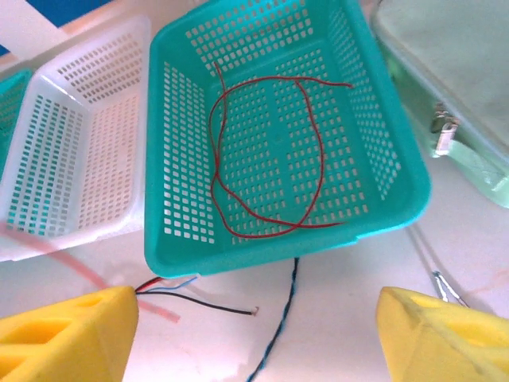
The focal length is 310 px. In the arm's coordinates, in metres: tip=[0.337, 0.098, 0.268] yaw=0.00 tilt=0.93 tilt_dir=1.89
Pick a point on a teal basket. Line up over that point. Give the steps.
Teal basket: pixel (278, 247)
Where the gripper would land: (353, 318)
Offset right in the picture ≈ -0.042 m
Offset up in the picture ≈ 0.053 m
Picture right, in the arm's axes = (cos(yaw), sin(yaw)) = (cos(0.00), sin(0.00)) = (1.000, 0.000)
Picture up, in the arm's axes = (-sin(yaw), cos(yaw)) = (0.000, 1.000)
Move = offset right × picture right + offset up × picture up = -0.042 × (1.000, 0.000) + 0.053 × (0.000, 1.000) = (-0.042, 0.053) m
Goal = tip + move = (0.337, 0.098) + (-0.042, 0.053) = (0.295, 0.151) m
Distance to move = √((-0.042)² + 0.053²) = 0.068 m
Lined up before the move (within 0.02 m)? 0.068 ≥ 0.02, so no
